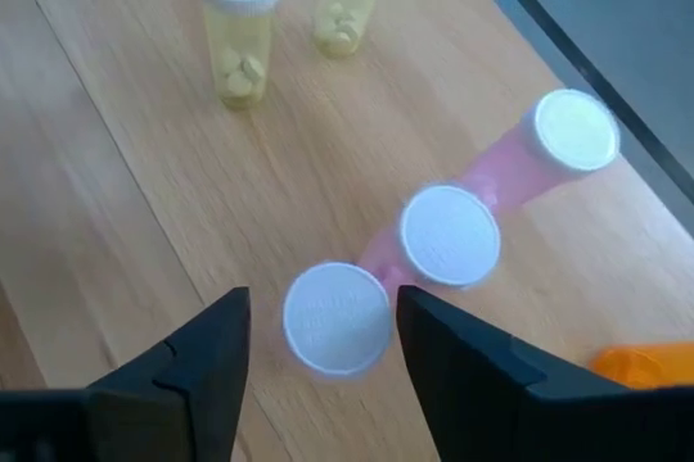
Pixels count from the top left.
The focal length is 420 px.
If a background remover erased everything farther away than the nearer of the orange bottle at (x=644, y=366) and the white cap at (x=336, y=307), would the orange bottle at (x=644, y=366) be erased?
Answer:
yes
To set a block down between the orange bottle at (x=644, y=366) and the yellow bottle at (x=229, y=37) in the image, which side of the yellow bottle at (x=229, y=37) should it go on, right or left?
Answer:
right
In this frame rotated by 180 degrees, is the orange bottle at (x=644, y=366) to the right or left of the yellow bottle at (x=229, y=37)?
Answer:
left
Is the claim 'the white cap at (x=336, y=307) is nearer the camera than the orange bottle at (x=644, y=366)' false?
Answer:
no
